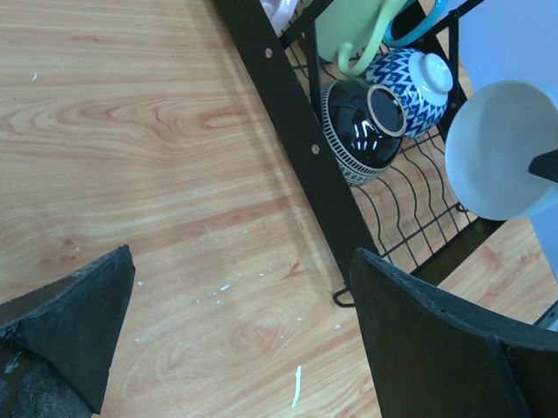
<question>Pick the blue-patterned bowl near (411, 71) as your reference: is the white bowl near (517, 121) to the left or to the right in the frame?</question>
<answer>right</answer>
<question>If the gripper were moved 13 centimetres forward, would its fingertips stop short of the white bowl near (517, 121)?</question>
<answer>yes</answer>
